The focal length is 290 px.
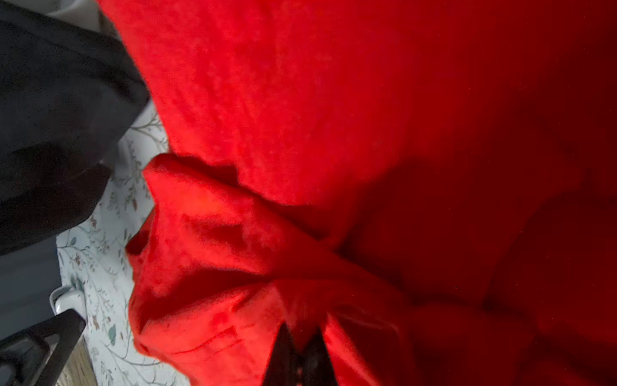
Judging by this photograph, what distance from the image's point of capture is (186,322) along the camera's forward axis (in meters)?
0.13

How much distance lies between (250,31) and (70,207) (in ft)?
0.70

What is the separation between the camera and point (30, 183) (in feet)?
0.66

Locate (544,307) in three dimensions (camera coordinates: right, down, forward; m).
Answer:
(0.063, 0.028, 0.081)

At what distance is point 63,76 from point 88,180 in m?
0.09

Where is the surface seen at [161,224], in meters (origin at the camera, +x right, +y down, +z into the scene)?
(-0.083, 0.016, 0.163)

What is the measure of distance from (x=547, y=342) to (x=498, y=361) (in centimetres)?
1.4

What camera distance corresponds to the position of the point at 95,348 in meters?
0.37

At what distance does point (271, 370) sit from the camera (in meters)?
0.07

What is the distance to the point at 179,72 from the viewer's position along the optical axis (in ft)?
0.41

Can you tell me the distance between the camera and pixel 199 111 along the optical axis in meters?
0.13

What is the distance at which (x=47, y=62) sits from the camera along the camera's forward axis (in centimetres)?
16.6

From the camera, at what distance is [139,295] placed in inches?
6.76

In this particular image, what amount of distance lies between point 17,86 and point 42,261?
0.42m

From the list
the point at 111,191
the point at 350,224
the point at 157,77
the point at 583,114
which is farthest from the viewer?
the point at 111,191

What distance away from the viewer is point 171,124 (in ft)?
0.47

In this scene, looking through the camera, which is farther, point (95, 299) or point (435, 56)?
point (95, 299)

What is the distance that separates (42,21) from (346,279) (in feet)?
0.74

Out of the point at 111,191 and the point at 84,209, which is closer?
the point at 84,209

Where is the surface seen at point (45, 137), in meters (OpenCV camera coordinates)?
(-0.172, -0.034, 0.183)

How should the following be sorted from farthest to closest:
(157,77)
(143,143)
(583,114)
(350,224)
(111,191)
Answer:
(111,191) → (143,143) → (157,77) → (350,224) → (583,114)

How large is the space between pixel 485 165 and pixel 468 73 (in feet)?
0.07
